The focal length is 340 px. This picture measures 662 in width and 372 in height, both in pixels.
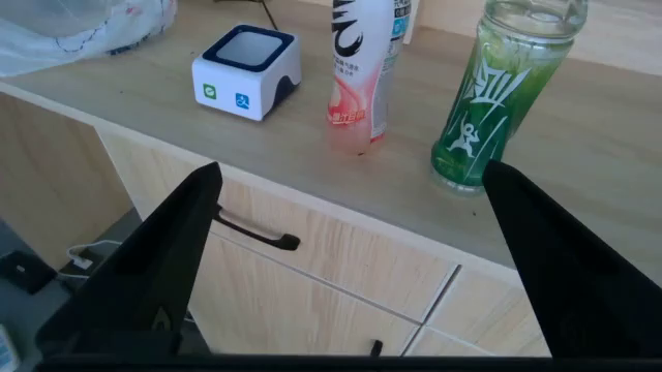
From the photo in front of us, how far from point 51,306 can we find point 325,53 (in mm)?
1343

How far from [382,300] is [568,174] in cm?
25.5

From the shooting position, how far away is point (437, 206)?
0.338m

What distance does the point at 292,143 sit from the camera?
39.1 cm

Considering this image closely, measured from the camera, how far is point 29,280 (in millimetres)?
1235

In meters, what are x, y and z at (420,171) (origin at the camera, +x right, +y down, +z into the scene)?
(0.097, -0.017, 0.370)

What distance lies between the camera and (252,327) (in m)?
0.734

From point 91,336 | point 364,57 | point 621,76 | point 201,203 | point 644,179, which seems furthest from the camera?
point 621,76

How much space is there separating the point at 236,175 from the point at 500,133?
25.0cm

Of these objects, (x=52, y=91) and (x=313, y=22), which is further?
(x=313, y=22)

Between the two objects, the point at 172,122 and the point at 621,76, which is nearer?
the point at 172,122

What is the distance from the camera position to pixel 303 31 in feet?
1.945

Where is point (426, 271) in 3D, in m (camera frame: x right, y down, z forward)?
(0.094, 0.083, 0.336)

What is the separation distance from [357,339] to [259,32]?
0.460 m

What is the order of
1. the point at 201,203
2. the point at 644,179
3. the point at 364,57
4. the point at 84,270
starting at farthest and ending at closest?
the point at 84,270 > the point at 644,179 > the point at 364,57 > the point at 201,203

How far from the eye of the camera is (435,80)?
49.5cm

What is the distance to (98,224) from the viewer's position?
1.362m

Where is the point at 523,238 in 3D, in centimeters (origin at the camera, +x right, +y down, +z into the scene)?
(5.7, 1.5, 10.0)

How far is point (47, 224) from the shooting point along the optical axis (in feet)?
3.901

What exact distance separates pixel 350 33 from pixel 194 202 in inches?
8.63

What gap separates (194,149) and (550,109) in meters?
0.459

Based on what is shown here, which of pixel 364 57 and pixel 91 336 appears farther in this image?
pixel 364 57

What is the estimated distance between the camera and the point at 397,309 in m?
0.410
